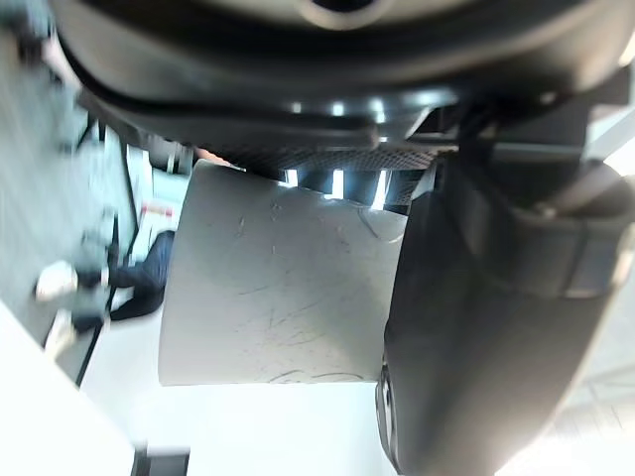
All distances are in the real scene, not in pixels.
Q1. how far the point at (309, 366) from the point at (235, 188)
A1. 5.8 cm

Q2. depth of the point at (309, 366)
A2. 9.1 cm

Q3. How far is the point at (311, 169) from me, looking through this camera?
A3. 8.3 cm

